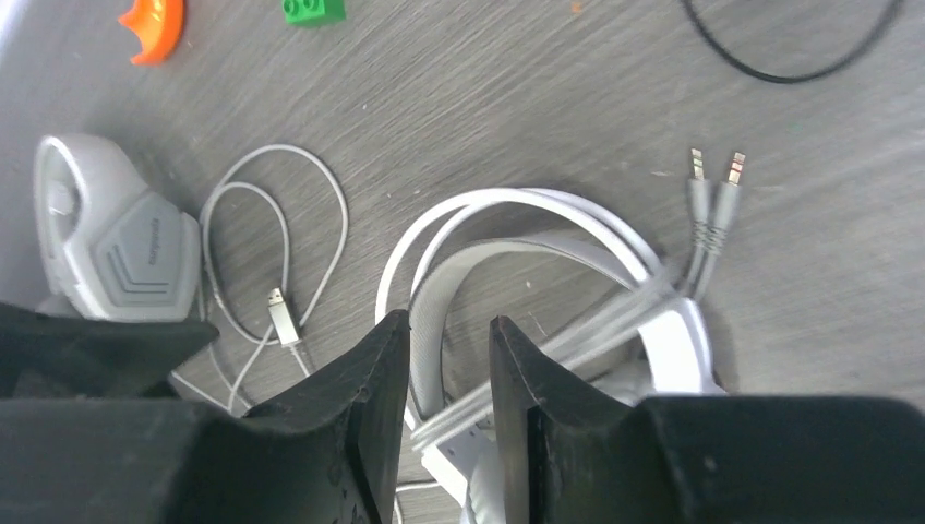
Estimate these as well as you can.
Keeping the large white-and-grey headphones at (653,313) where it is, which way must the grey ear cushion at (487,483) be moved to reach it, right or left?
right
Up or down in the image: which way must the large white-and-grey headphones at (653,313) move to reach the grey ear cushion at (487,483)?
down
